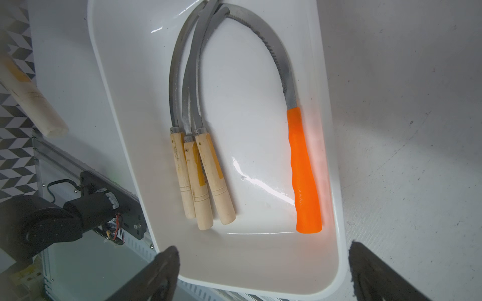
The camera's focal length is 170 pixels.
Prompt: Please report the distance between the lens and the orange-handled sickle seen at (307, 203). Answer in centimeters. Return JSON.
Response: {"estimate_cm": 19.6}

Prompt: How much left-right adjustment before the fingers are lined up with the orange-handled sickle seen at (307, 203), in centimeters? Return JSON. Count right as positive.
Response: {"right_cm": 6.4}

